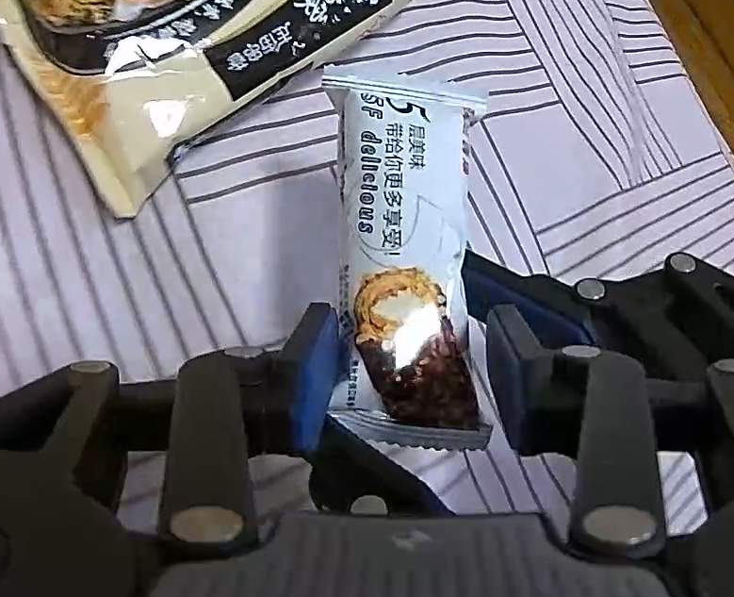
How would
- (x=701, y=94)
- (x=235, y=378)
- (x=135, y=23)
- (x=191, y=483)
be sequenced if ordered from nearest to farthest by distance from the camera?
(x=191, y=483) → (x=235, y=378) → (x=135, y=23) → (x=701, y=94)

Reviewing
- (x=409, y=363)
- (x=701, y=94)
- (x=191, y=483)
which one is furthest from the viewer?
(x=701, y=94)

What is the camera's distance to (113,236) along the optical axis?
0.696ft

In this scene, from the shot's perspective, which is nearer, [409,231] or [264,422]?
[264,422]

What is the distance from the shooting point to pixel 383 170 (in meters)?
0.150

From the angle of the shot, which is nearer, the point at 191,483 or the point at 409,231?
the point at 191,483

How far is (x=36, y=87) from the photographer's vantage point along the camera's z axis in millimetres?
202

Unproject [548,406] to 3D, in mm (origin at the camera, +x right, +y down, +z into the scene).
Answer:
(27, 17, 104)

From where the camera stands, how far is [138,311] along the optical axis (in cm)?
20.9

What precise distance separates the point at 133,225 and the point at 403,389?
4.52 inches

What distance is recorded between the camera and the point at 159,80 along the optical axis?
20.7cm

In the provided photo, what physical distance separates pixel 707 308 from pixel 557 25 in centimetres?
23.5

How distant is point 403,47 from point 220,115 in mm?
103

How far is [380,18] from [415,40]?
0.048 metres

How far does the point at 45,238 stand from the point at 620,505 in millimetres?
187

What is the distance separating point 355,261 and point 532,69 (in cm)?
21.3

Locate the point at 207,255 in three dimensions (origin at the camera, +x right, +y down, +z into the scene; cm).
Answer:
(-5.2, -1.3, 22.6)

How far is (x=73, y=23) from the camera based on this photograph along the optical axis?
0.199m

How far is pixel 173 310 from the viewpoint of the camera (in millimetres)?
215

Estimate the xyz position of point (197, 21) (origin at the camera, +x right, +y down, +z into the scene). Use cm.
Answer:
(-5.6, -8.7, 21.0)

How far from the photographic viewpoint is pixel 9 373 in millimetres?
187

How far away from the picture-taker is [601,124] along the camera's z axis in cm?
32.6

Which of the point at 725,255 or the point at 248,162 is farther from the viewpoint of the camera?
the point at 725,255
